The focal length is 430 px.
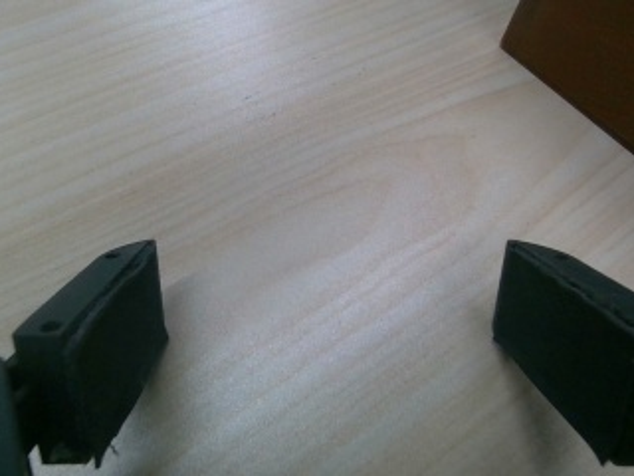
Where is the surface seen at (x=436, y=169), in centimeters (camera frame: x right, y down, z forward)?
(3.8, -2.2, 14.0)

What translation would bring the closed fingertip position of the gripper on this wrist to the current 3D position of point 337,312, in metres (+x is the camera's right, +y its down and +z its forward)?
(0.004, 0.012, 0.002)

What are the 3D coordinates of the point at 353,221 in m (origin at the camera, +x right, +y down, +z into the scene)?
(0.011, -0.005, 0.129)

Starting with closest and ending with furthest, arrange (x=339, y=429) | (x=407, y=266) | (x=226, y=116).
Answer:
(x=339, y=429) < (x=407, y=266) < (x=226, y=116)

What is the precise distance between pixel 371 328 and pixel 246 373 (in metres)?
0.034

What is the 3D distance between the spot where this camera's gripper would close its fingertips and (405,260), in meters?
0.026

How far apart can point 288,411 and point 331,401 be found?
0.011 metres

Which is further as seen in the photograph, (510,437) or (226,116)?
(226,116)

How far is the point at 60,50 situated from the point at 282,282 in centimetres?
12.6

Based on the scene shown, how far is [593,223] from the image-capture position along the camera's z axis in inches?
5.32

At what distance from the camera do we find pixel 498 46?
0.557 ft

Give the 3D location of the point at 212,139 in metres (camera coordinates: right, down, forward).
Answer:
(-0.034, -0.032, 0.139)

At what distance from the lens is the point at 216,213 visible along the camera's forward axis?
127mm

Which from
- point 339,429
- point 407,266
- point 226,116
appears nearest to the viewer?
point 339,429

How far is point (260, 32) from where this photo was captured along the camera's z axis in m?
0.165

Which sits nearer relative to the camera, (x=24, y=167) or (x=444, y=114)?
(x=24, y=167)

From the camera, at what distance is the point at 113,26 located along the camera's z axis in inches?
6.40

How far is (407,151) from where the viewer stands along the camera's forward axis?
143 mm

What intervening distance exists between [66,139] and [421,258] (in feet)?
0.389

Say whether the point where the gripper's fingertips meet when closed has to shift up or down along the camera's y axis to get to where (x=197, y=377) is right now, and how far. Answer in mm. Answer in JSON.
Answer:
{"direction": "down", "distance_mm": 27}

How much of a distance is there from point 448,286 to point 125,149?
10.7 cm

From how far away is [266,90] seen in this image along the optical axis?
15.1 centimetres

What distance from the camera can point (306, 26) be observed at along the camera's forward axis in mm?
168

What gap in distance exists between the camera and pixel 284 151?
13.9 centimetres

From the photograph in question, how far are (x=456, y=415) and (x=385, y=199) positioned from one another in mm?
62

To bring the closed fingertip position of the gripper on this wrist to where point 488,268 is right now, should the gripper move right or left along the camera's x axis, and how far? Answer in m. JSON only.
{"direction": "right", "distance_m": 0.047}

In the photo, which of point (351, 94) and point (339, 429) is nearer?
point (339, 429)
